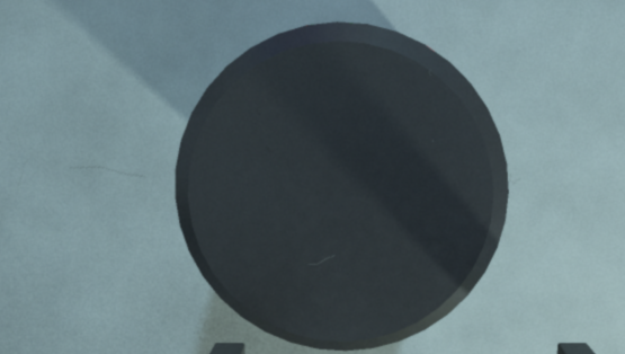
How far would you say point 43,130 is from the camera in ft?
0.87

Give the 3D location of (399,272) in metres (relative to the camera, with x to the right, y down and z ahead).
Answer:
(0.019, 0.021, 0.150)

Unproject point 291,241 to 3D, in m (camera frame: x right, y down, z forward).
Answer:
(-0.005, 0.014, 0.151)

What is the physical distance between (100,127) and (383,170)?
5.96 inches

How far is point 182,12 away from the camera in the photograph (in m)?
0.25

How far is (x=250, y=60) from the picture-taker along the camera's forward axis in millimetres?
147

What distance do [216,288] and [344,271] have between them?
0.03 metres

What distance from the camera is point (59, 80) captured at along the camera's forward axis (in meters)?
0.26

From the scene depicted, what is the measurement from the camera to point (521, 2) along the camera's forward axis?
0.796ft

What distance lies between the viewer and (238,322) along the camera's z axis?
0.894ft

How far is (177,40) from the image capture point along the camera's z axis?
0.26 metres

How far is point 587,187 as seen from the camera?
0.25m
